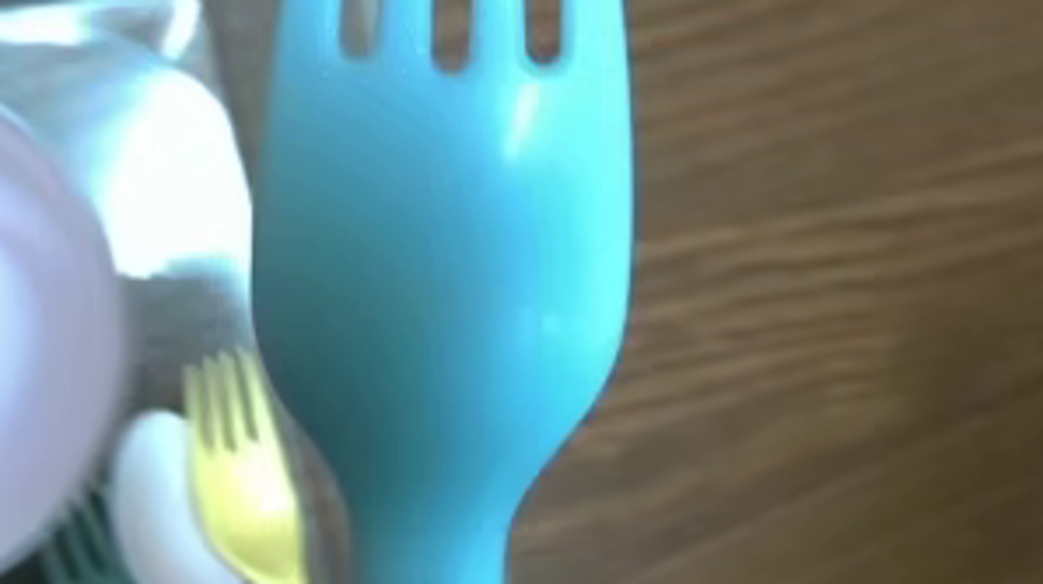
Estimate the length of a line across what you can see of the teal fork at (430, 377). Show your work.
True span: about 2.7 cm
Edge pixels: (274, 377), (603, 377)
Span in the image = 603 - 274 = 329 px
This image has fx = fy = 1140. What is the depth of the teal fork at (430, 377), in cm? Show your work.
Depth = focal length * true span / span in the image = 1140 * 2.7 / 329 = 9.4 cm
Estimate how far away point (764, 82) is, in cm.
33.3
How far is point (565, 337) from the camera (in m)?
0.09
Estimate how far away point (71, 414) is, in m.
0.16
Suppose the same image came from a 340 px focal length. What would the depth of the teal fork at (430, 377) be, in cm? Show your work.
Depth = focal length * true span / span in the image = 340 * 2.7 / 329 = 2.8 cm
